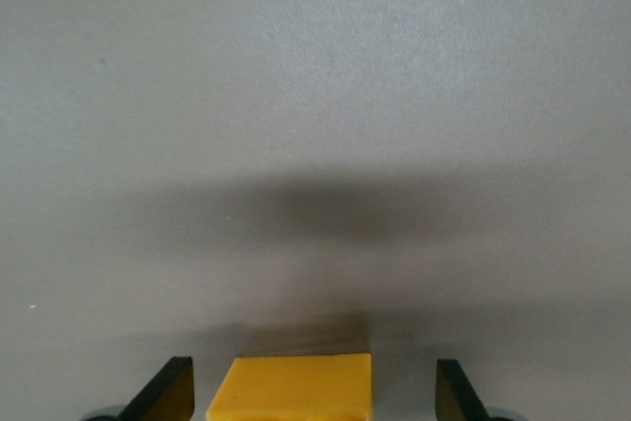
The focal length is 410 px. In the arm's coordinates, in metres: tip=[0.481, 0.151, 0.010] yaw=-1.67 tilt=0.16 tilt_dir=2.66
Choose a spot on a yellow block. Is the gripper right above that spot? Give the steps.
Yellow block: at (295, 404)
Spot straight below the gripper: (322, 341)
Gap right in the image ≈ -0.007 m
Gap up in the image ≈ -0.010 m
Image right, in the arm's axes = (cos(yaw), sin(yaw)) = (cos(-1.67), sin(-1.67)) = (-0.099, -0.995)
Image up, in the arm's axes = (-sin(yaw), cos(yaw)) = (0.995, -0.099)
Move = gap right × image right + gap up × image up = -0.007 × (-0.099, -0.995) + (-0.010) × (0.995, -0.099) = (-0.009, 0.008) m
New position = tip + move = (0.481, 0.151) + (-0.009, 0.008) = (0.472, 0.159) m
Distance to move = √((-0.009)² + 0.008²) = 0.012 m
Lined up (within 0.02 m)? 0.012 < 0.02, so yes
